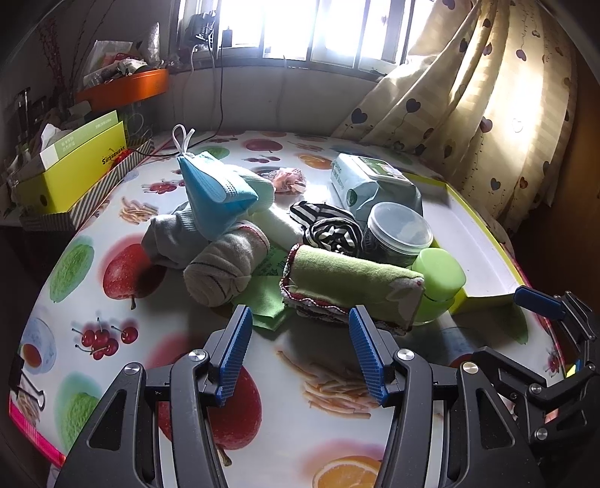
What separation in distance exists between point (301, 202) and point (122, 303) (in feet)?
0.740

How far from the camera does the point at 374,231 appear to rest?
8.15 inches

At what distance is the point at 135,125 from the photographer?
1.465 feet

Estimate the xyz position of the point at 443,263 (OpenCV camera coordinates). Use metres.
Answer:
(0.129, 0.010, 0.176)

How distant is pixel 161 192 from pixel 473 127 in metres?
0.854

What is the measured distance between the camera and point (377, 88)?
51.1 cm

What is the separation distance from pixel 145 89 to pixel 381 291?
0.670m

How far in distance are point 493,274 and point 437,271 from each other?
0.208m

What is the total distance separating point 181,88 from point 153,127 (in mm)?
148

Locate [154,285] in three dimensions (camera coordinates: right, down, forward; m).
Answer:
(-0.142, 0.033, 0.194)

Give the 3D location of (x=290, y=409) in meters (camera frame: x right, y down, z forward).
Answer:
(-0.006, 0.112, 0.136)

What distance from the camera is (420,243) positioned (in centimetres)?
19.3

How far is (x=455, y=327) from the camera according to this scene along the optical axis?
19.6 centimetres

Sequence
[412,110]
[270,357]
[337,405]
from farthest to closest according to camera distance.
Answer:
[412,110]
[270,357]
[337,405]

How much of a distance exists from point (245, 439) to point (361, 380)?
9.8 centimetres

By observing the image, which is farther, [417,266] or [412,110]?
[412,110]

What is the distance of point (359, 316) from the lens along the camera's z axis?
108mm

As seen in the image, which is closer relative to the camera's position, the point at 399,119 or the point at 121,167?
the point at 121,167

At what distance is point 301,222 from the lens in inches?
10.06

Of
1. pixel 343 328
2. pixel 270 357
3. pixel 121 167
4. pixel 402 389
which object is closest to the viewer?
pixel 402 389

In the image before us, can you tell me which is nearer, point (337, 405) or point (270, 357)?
point (337, 405)

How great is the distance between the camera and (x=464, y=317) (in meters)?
0.205

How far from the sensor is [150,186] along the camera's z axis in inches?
12.46
